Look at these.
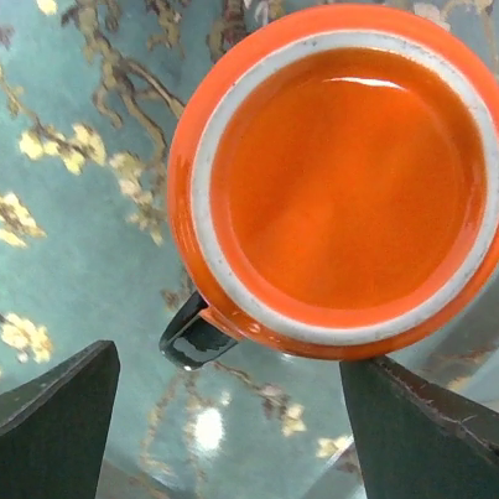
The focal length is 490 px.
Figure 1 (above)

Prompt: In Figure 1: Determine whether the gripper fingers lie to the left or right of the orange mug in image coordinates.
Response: Left.

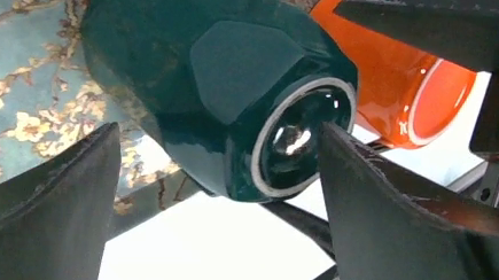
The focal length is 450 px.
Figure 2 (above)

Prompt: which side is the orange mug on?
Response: Right.

